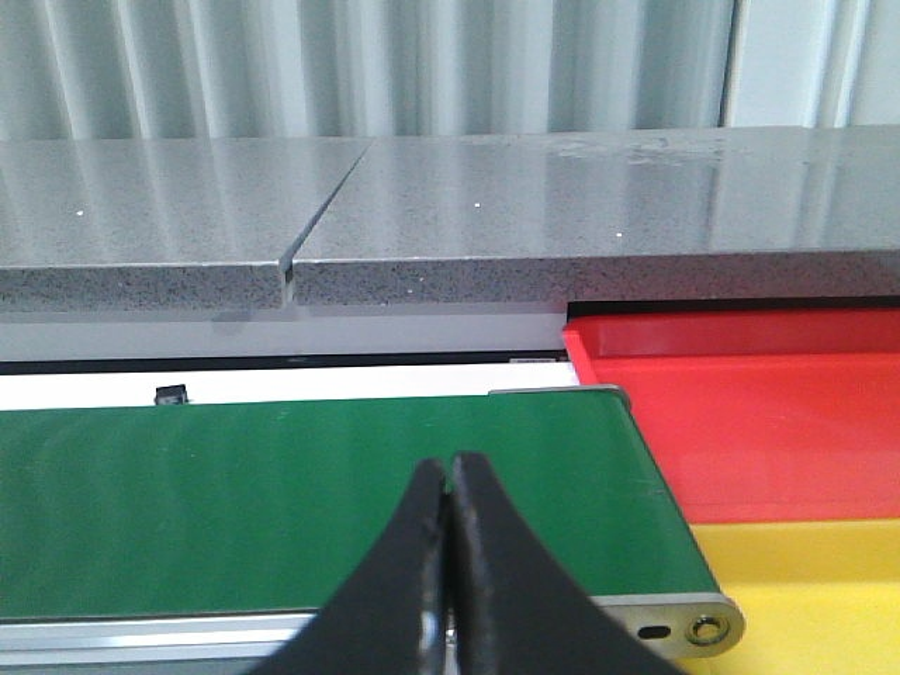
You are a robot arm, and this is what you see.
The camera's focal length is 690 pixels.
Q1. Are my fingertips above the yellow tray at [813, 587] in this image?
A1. Yes.

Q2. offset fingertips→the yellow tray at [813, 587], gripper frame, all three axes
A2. Right: 17.4cm, down: 16.9cm and forward: 17.6cm.

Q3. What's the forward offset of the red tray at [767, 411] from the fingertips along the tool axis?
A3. 34.1cm.

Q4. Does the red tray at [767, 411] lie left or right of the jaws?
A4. Right.

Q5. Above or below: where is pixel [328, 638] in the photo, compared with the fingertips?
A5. Below.

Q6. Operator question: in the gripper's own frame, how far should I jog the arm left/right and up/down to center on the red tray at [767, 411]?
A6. Right: 22.0cm and down: 16.0cm.

